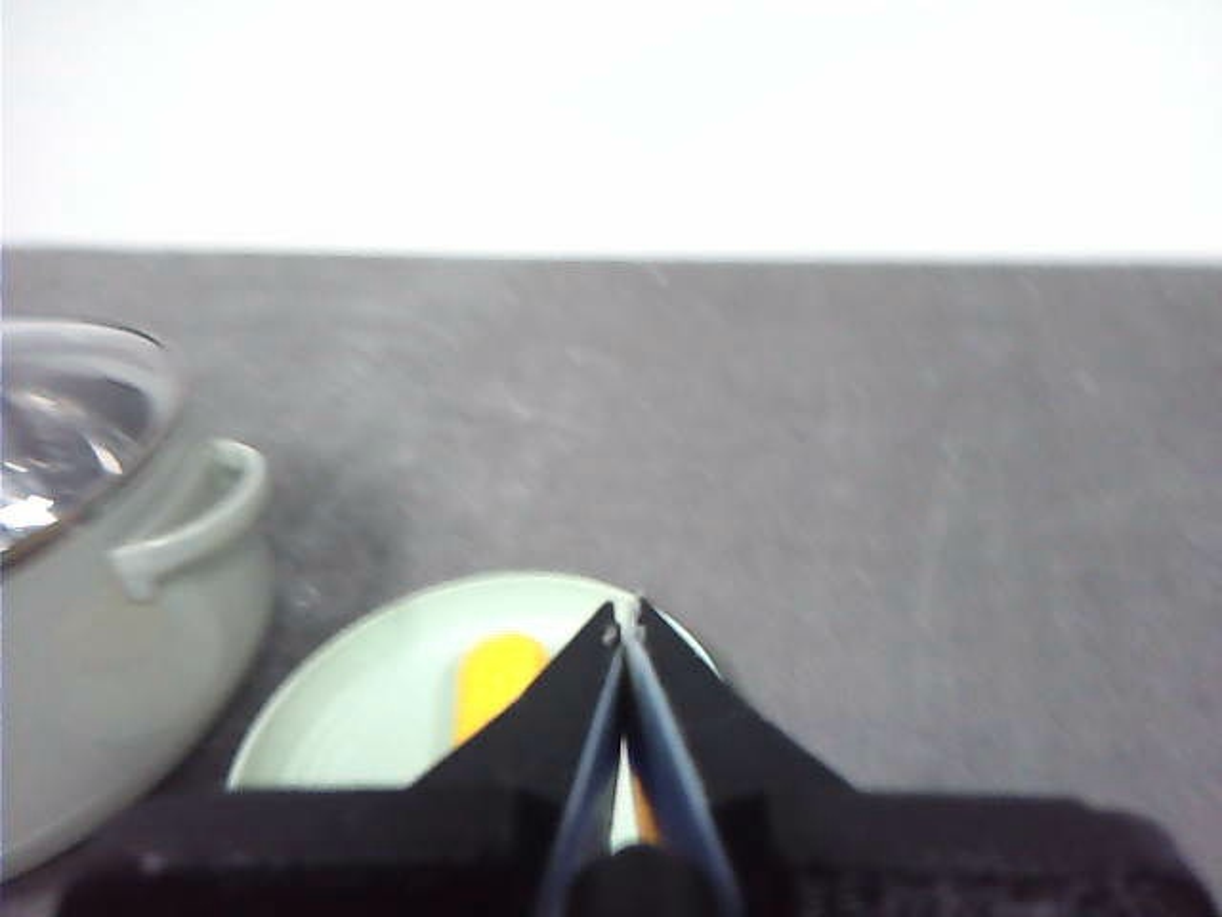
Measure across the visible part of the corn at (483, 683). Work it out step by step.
Actual span ≈ 4.6 cm
Opposite edges: (452, 715), (531, 636)
Apparent span = √((531 − 452)² + (715 − 636)²) = 112 px
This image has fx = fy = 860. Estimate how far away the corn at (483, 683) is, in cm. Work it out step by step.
Depth = focal length × actual span ÷ apparent span = 860 × 4.6 ÷ 112 = 35.3 cm
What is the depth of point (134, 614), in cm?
31.9
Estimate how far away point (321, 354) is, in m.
0.70
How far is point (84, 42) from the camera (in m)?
0.80
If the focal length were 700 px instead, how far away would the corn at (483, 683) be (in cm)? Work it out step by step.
Depth = focal length × actual span ÷ apparent span = 700 × 4.6 ÷ 112 = 28.7 cm
